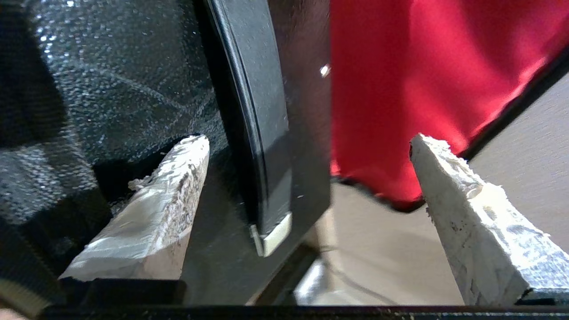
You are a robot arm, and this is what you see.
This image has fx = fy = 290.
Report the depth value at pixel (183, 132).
Looks like 121 millimeters.
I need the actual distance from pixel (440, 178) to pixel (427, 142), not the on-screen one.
The distance is about 18 millimeters.
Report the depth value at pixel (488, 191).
I'd estimate 87 millimeters.
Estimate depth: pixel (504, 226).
That's 76 millimeters.
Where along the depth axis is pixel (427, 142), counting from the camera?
112 millimeters.
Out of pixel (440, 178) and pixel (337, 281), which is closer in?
It's pixel (440, 178).
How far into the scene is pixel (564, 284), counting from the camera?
Pixel (564, 284) sits about 63 millimeters away.
